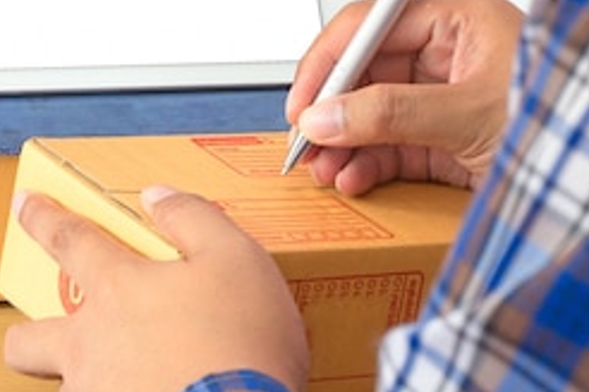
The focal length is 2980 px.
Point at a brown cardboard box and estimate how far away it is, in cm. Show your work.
Pixel: (271, 206)
Edges: (17, 182), (434, 273)
Size in the image = √((434 − 17)² + (273 − 182)²) = 427 px
True size ≈ 15.5 cm
Distance = focal length × true size ÷ size in the image = 2980 × 15.5 ÷ 427 = 108.2 cm
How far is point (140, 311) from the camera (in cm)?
99.1
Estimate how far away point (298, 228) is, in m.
1.068
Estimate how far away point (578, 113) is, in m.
0.723
